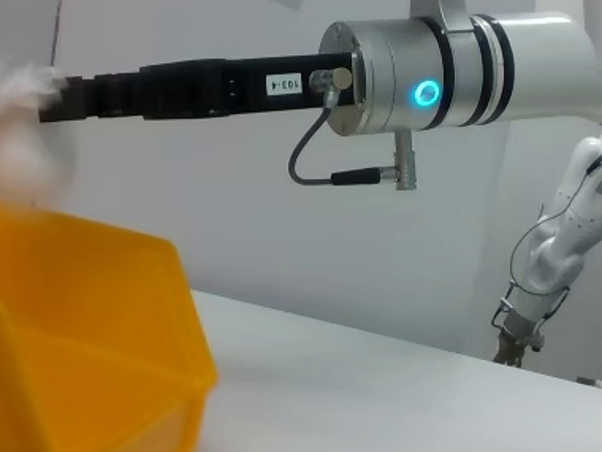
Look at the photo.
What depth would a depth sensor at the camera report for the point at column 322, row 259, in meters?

0.841 metres

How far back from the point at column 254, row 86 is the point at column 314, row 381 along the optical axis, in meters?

0.208 metres

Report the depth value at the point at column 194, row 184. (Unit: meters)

0.850 metres

